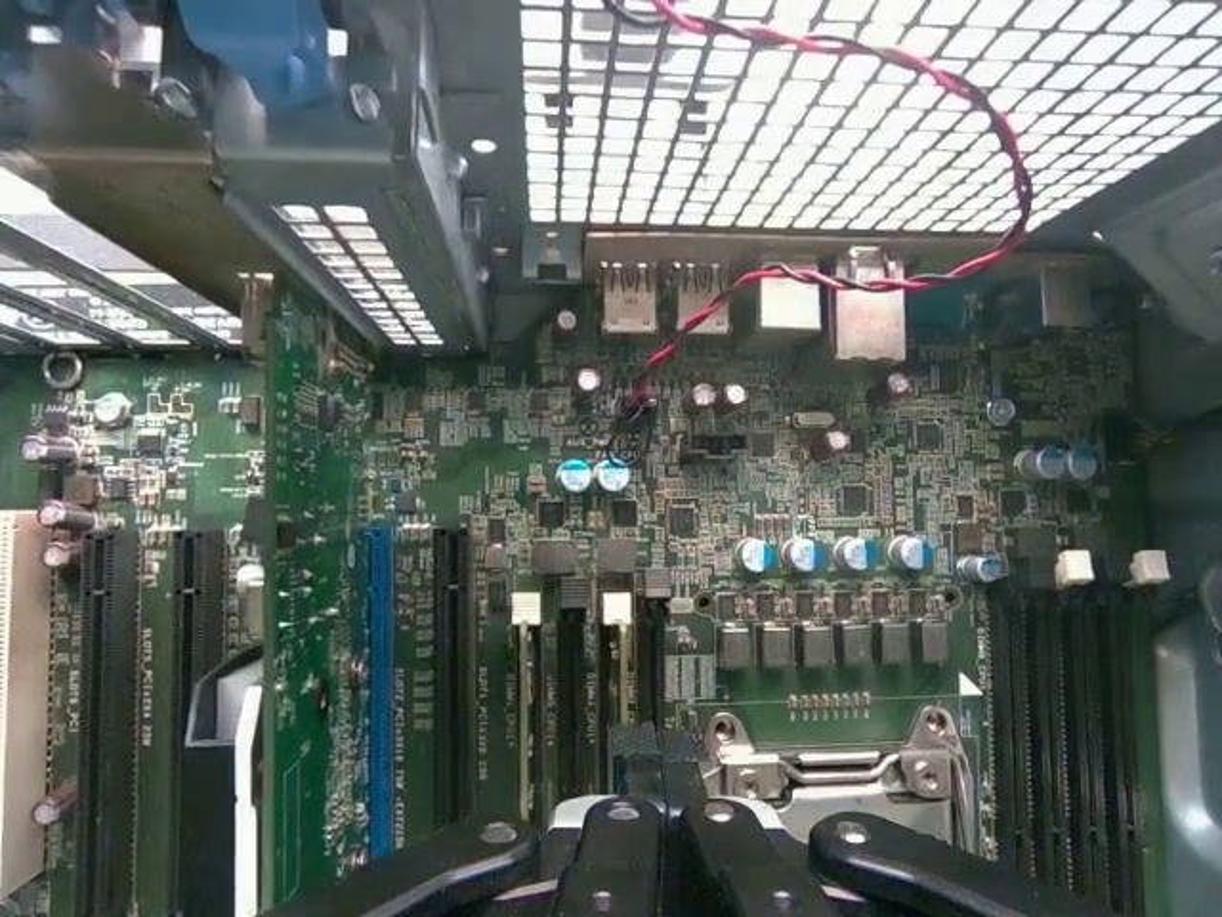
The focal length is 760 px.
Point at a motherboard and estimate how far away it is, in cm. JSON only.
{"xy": [816, 574], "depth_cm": 19.7}
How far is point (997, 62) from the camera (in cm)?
10.1
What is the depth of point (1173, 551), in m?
0.199
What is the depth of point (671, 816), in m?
0.118
